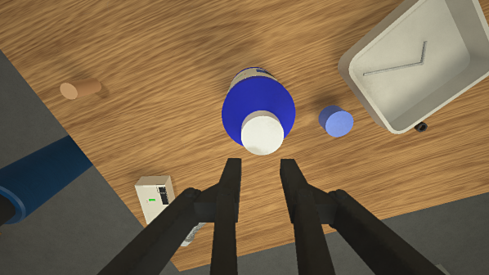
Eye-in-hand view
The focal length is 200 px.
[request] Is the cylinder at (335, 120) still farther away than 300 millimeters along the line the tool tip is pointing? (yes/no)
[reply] No
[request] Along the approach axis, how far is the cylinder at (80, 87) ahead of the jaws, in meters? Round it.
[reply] 0.14 meters
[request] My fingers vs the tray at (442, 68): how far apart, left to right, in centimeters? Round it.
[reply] 24 centimeters right
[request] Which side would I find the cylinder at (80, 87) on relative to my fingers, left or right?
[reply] Left
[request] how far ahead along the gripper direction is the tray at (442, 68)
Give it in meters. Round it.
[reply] 0.18 meters
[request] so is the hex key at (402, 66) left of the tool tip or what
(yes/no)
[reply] No
